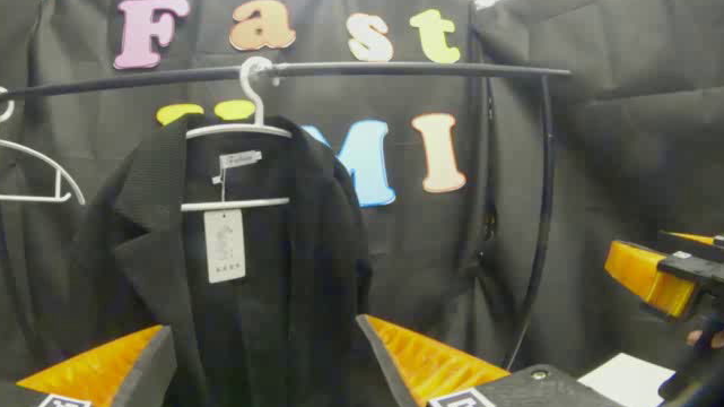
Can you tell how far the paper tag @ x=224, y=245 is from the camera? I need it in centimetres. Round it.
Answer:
It's roughly 40 centimetres from the lens.
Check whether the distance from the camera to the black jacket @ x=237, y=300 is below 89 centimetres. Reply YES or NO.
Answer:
YES
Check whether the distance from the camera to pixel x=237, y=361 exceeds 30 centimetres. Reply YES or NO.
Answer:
YES
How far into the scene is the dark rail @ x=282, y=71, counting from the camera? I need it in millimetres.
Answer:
About 428 millimetres.
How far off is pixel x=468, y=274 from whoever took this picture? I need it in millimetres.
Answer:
Roughly 1426 millimetres.
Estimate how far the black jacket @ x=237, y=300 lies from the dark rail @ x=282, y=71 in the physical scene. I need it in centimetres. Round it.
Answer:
The distance is about 34 centimetres.
